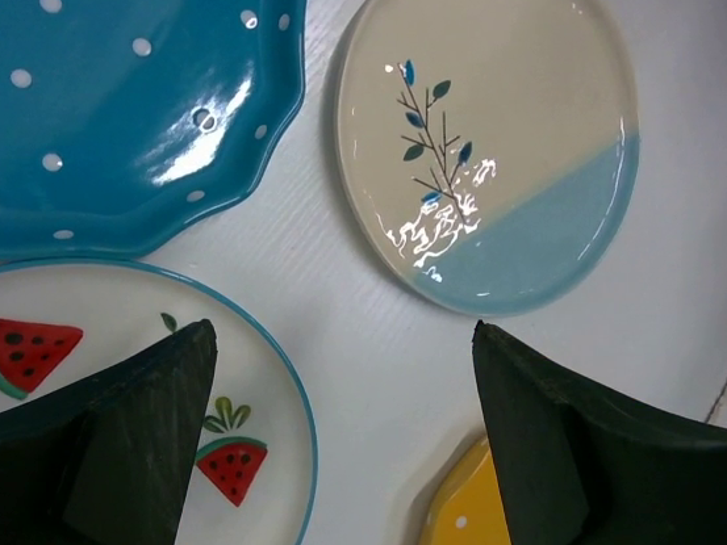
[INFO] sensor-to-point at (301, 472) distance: 26.0 cm
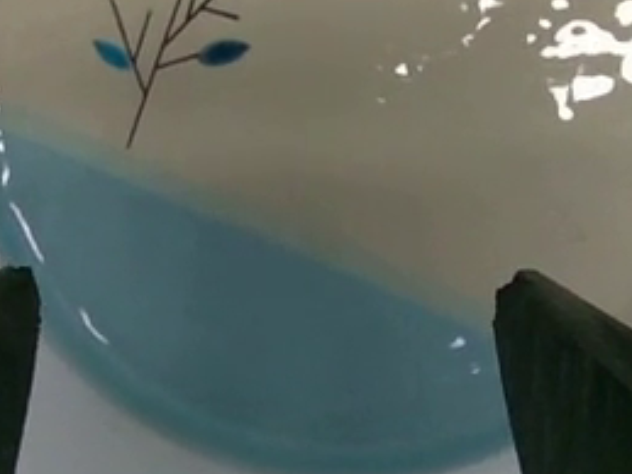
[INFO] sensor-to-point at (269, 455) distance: 27.4 cm
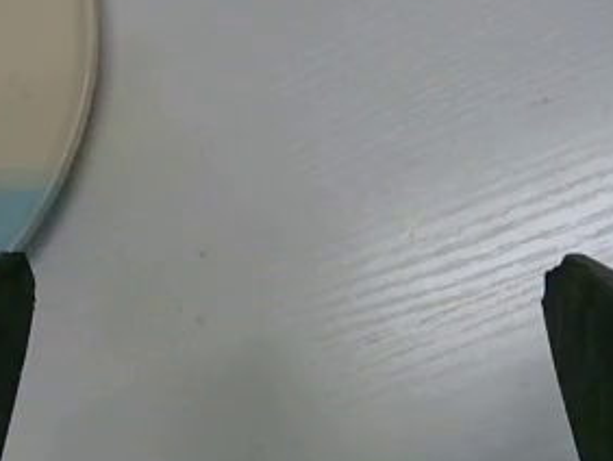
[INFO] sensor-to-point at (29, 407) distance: 27.1 cm
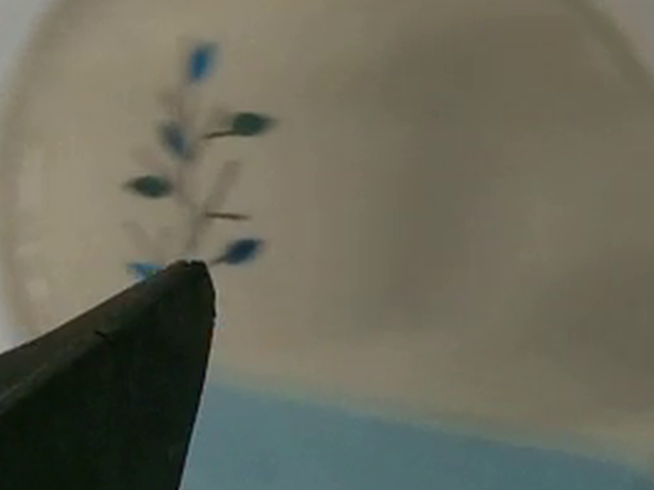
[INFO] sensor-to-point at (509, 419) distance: 26.7 cm
